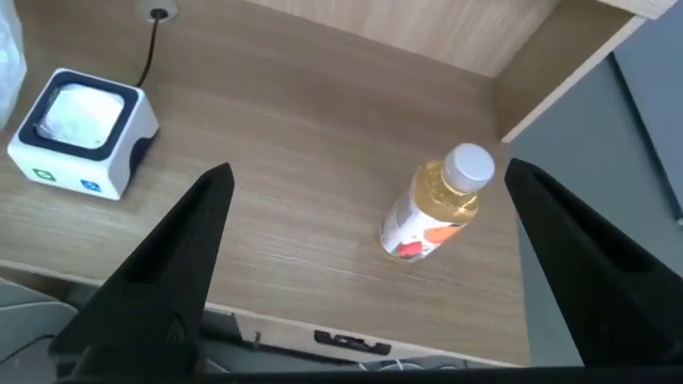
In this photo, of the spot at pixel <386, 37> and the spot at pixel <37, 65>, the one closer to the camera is the spot at pixel <37, 65>.
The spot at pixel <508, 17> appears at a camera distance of 54.8 centimetres.
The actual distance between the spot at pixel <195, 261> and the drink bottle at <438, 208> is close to 26.2 centimetres.
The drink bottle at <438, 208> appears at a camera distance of 32.1 centimetres.
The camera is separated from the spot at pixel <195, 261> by 9.0 centimetres.
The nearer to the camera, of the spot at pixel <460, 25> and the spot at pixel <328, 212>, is the spot at pixel <328, 212>.
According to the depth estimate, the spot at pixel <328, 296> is 39.5 centimetres from the camera.
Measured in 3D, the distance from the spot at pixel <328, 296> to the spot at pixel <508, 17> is 50.4 centimetres.
